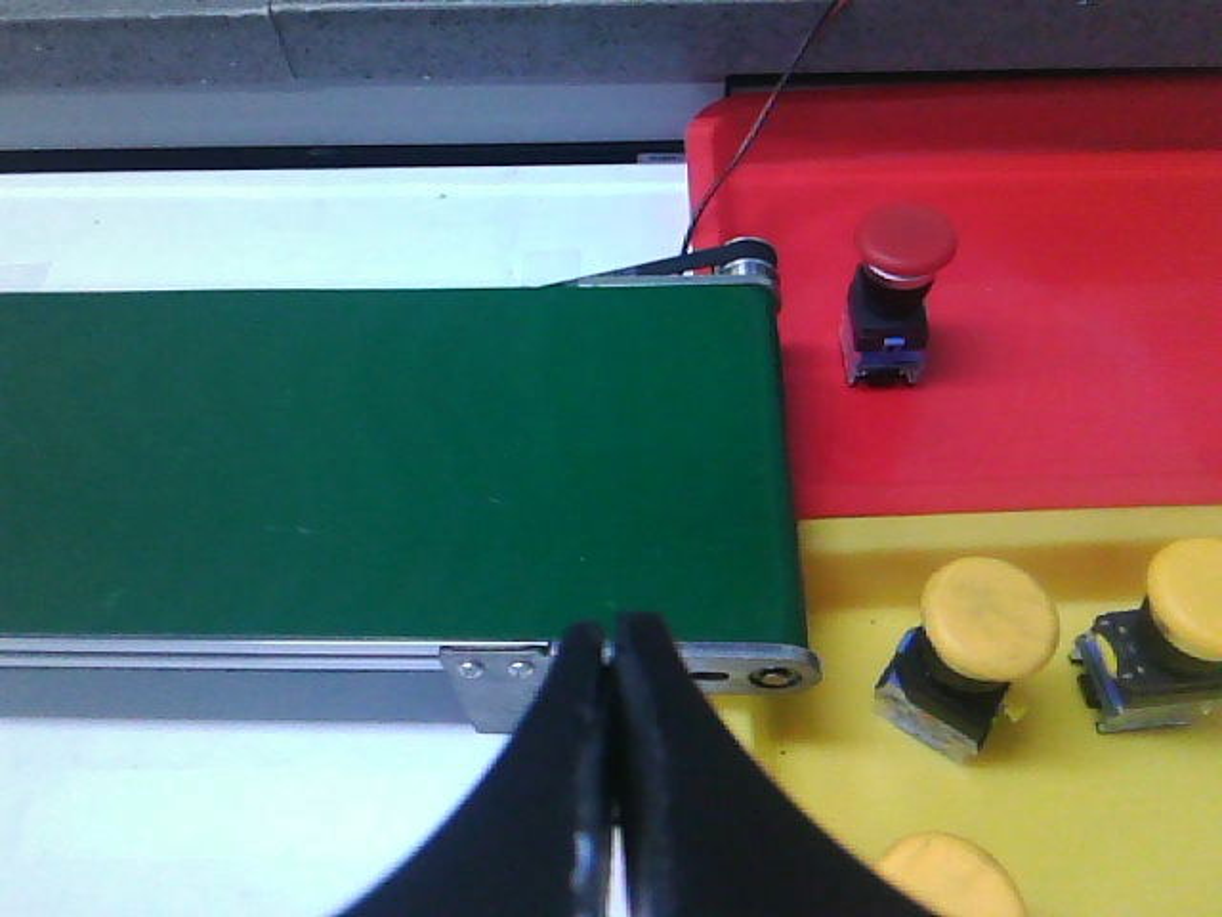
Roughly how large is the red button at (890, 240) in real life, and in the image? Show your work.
True size ≈ 3.6 cm
Endpoints: (856, 240), (955, 240)
Apparent size = 955 − 856 = 99 px
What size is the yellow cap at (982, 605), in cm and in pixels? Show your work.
True size ≈ 3.6 cm
Endpoints: (959, 558), (1018, 676)
Apparent size = √((1018 − 959)² + (676 − 558)²) = 132 px
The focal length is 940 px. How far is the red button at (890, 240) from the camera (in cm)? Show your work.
Depth = focal length × true size ÷ apparent size = 940 × 3.6 ÷ 99 = 34.2 cm
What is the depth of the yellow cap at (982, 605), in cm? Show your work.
Depth = focal length × true size ÷ apparent size = 940 × 3.6 ÷ 132 = 25.6 cm
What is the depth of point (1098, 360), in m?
0.412
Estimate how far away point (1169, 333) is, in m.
0.419
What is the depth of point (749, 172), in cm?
50.2
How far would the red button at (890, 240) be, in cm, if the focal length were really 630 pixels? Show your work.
Depth = focal length × true size ÷ apparent size = 630 × 3.6 ÷ 99 = 22.9 cm
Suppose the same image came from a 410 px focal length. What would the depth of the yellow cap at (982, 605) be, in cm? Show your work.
Depth = focal length × true size ÷ apparent size = 410 × 3.6 ÷ 132 = 11.2 cm
